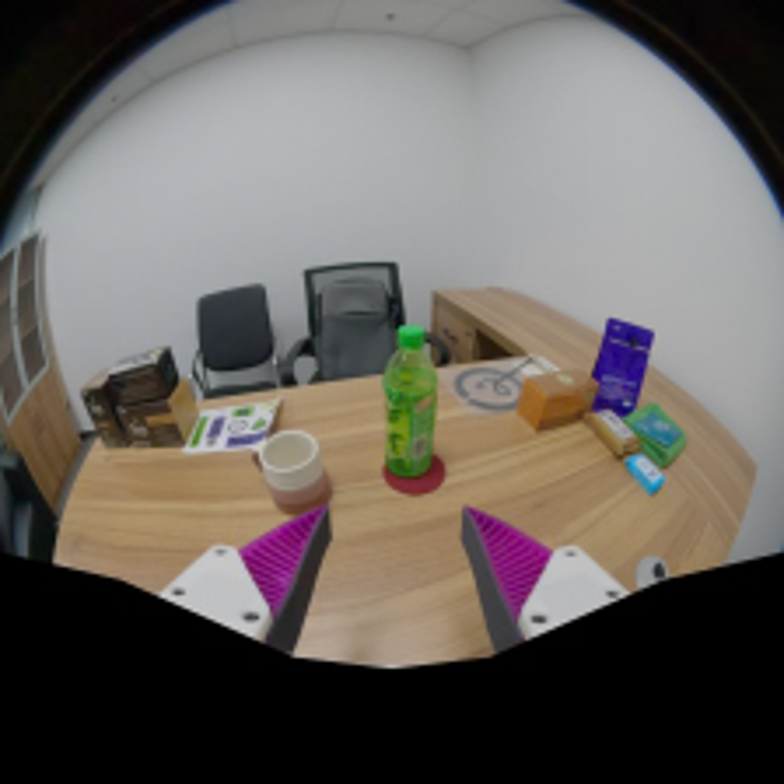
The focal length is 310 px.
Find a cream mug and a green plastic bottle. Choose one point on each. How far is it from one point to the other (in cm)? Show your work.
Cream mug: pixel (299, 474), depth ≈ 32.4 cm
Green plastic bottle: pixel (411, 376), depth ≈ 33.6 cm
Gap across the image ≈ 16.7 cm
Depth gap = 33.6 − 32.4 = 1.2 cm
Distance = √(gap across the image² + depth gap²) = √(16.7² + 1.2²) = 16.7 cm
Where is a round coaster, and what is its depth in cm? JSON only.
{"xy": [435, 477], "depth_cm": 40.6}
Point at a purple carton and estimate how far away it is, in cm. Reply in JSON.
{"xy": [621, 362], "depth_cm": 47.4}
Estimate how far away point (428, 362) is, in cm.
34.1
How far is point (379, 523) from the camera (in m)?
0.346
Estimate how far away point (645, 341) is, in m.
0.427
